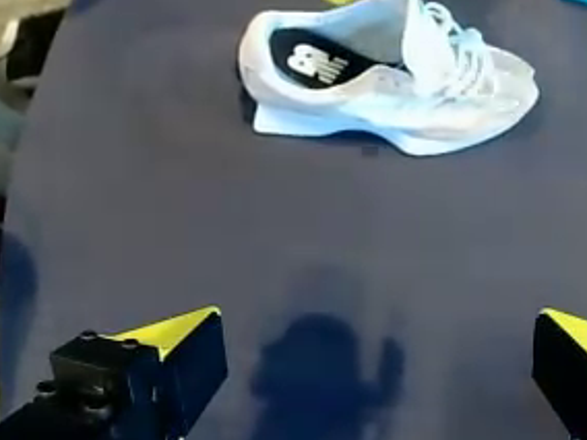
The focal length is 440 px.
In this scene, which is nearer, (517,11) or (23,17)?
(517,11)

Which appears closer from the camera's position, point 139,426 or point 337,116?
point 139,426

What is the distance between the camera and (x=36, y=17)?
956mm

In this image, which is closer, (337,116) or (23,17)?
(337,116)

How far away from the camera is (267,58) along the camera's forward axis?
332 mm

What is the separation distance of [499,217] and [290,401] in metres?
0.270

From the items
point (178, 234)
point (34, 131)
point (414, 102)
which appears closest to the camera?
point (414, 102)

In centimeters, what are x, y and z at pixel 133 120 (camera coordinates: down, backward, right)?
(-10.0, -44.3, -17.7)

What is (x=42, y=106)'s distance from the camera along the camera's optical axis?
457 millimetres

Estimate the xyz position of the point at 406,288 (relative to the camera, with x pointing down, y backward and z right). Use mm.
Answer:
(65, -393, 103)

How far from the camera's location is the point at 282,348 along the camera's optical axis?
1.295 ft

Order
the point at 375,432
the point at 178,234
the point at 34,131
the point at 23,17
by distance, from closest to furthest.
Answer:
the point at 375,432 → the point at 178,234 → the point at 34,131 → the point at 23,17

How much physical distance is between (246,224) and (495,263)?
0.242 meters

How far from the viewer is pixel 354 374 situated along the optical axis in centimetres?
38.5

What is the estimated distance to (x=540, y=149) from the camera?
1.315 feet

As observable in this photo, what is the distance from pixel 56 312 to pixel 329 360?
0.291 meters

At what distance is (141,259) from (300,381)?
19.1 cm

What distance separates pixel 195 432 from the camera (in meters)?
0.388

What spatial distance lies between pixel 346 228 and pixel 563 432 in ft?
1.042

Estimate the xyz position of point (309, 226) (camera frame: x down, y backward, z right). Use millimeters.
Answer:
(6, -410, 14)

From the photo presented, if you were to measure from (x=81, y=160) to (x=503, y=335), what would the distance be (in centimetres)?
47.3

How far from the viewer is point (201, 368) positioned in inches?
4.20

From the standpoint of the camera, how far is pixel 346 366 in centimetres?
38.7
